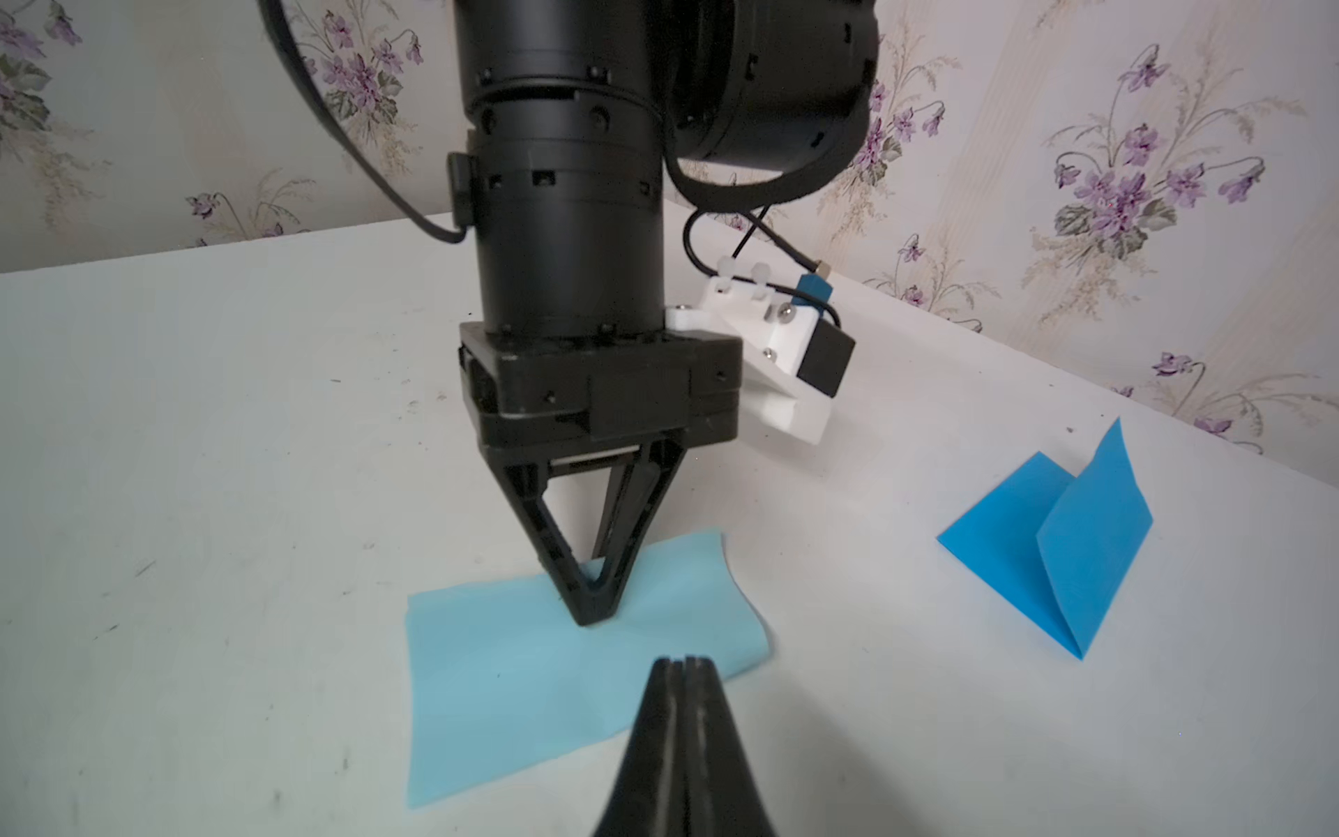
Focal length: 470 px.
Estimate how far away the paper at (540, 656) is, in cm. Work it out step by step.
Physical size ≈ 12.2 cm
Edge pixels: (413, 702), (735, 586)
Size in pixels = √((735 − 413)² + (702 − 586)²) = 342 px
Depth = focal length × physical size ÷ size in pixels = 470 × 12.2 ÷ 342 = 16.8 cm
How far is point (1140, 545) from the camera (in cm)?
24.2
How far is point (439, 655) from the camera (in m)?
0.17
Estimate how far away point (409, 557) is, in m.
0.19
